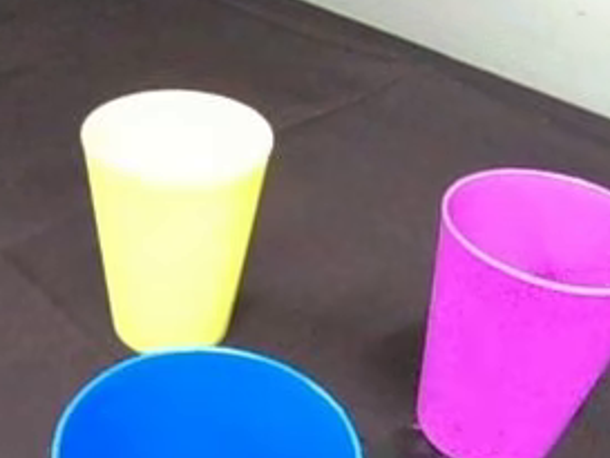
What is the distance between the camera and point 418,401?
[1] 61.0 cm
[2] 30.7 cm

2

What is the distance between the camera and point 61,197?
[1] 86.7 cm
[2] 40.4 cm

2

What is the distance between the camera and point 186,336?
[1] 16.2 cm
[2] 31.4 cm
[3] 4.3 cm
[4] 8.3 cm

2

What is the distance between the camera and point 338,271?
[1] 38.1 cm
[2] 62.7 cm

1

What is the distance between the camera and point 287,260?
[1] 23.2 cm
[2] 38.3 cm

2

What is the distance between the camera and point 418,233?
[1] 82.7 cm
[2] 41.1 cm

2

